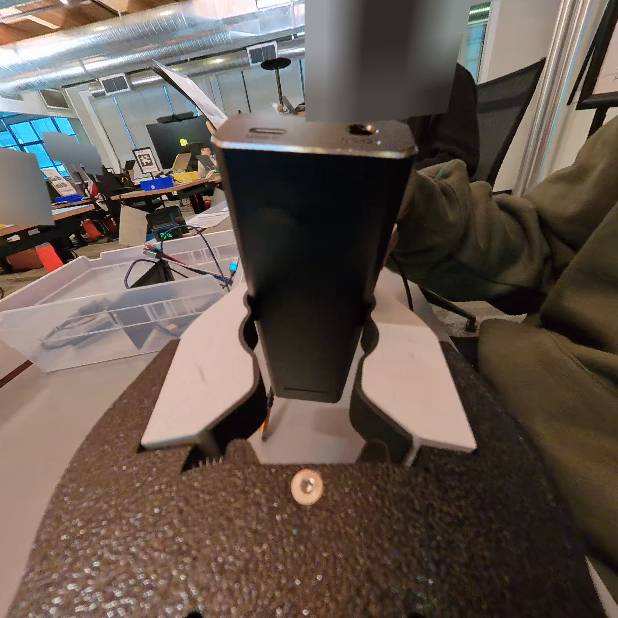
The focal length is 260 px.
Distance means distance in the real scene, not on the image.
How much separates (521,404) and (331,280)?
21.8cm

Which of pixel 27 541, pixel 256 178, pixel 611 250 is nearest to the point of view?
pixel 256 178

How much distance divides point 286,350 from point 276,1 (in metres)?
6.106

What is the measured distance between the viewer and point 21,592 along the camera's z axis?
164 mm

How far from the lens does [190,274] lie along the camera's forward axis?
51.1 centimetres

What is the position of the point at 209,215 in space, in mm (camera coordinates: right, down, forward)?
(-438, -411, 1138)

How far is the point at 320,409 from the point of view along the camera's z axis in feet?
0.813

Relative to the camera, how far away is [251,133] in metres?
0.065

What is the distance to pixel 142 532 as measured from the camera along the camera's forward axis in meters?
0.043

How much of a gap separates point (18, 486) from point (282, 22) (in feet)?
21.760

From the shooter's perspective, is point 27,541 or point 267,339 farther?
point 27,541

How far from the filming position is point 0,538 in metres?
0.193

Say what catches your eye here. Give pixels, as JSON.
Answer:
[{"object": "clear plastic tray", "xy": [100, 320]}]

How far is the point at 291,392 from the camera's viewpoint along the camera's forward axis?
150 mm

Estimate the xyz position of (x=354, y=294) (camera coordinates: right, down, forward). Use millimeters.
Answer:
(17, -5, 97)

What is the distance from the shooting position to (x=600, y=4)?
2.241 m

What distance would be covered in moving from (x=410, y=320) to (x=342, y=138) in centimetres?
6.6
